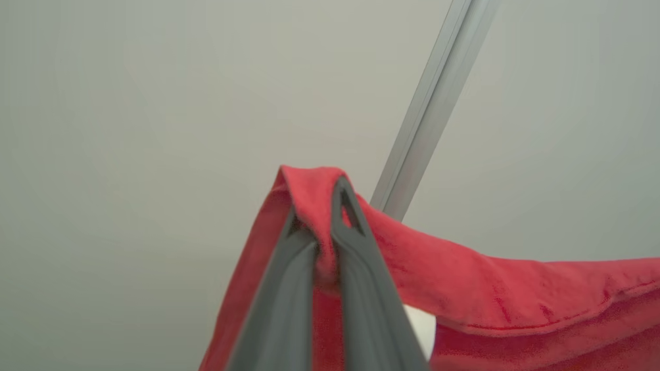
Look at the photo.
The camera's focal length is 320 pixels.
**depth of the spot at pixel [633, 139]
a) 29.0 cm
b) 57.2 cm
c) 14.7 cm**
b)

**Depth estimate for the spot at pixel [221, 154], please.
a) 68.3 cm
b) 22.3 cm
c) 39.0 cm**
c)

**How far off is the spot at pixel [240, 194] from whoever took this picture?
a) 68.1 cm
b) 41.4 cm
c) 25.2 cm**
b)

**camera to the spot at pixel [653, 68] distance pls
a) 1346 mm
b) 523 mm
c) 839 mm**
b)

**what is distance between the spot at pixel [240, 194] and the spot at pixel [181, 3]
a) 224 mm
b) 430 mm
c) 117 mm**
a)

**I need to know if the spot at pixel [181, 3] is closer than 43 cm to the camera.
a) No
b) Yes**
b)

